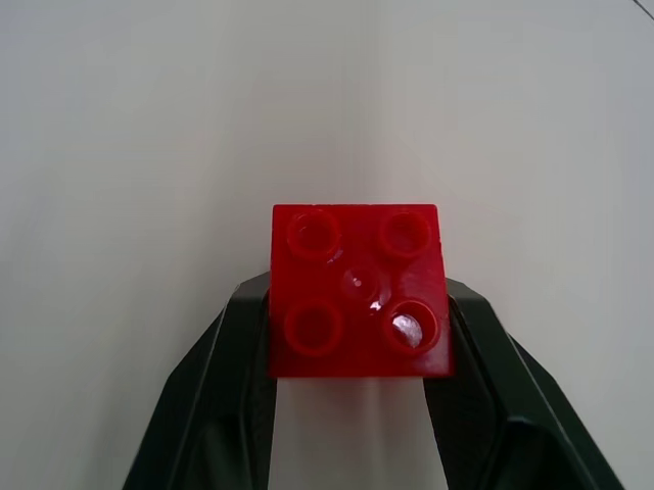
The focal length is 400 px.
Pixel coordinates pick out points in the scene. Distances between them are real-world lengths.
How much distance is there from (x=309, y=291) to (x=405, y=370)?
2.1cm

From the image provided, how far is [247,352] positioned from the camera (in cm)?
6.2

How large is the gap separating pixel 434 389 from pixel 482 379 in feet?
0.072

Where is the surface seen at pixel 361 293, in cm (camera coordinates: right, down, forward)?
(0.7, 0.9, 7.3)

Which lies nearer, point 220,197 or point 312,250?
point 312,250

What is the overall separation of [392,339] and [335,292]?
1.3cm

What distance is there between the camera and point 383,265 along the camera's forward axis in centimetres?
7.4

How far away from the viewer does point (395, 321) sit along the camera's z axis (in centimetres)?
7.1

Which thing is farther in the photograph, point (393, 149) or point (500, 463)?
point (393, 149)

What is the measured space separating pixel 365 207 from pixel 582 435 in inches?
1.95

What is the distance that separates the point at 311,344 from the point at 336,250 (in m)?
0.017

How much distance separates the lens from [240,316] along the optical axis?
0.228 ft

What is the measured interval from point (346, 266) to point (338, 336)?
1.3cm

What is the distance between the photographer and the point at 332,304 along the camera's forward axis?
0.237 ft

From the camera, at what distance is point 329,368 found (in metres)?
0.070

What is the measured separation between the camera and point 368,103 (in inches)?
5.51

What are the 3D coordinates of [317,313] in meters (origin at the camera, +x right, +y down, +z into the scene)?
(-0.001, 0.012, 0.071)

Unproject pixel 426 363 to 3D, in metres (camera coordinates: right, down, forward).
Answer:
(0.018, 0.020, 0.069)

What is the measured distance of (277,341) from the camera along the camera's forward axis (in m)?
0.071

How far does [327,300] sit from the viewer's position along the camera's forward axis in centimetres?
7.2

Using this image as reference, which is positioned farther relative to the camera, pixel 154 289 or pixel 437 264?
pixel 154 289
